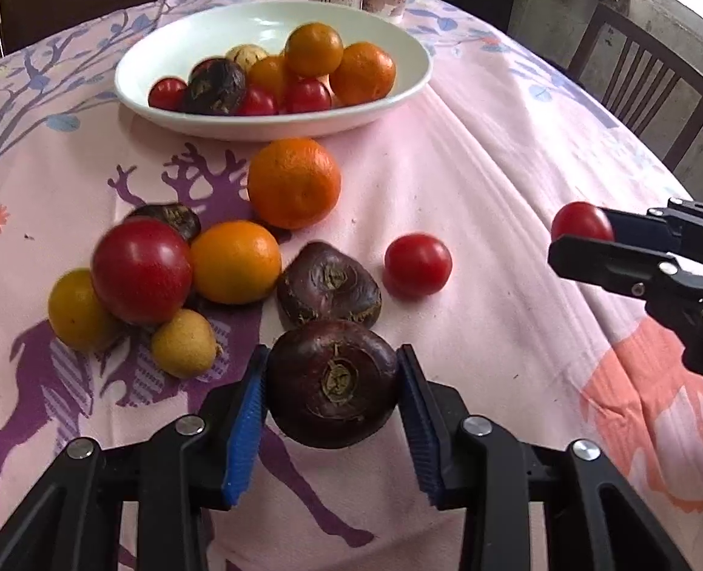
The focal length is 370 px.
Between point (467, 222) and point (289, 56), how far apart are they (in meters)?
0.149

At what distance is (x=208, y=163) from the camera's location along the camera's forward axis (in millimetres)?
208

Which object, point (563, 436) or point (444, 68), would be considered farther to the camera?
point (444, 68)

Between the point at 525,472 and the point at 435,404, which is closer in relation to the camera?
the point at 525,472

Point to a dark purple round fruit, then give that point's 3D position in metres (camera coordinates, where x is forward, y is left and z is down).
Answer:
[332,391], at (0.102, 0.005, 0.030)

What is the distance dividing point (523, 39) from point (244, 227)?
5.605ft

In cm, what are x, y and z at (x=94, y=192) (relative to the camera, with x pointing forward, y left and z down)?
(18.4, 15.7, -5.5)

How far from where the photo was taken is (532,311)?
17.8cm

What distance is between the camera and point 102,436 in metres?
0.122

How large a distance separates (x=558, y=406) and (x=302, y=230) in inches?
6.13

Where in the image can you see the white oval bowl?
[398,88]

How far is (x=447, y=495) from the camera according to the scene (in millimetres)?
68

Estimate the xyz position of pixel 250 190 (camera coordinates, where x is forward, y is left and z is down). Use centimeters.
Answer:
(16.8, 4.8, -4.5)

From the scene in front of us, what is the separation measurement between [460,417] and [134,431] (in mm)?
125

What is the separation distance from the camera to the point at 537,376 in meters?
0.159

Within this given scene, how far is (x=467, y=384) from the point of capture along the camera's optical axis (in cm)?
15.6

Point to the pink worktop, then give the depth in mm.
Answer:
(489,180), 228 mm

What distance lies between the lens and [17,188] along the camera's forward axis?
17.8 cm

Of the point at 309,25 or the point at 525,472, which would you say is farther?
the point at 309,25

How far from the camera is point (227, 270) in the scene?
14.2 centimetres
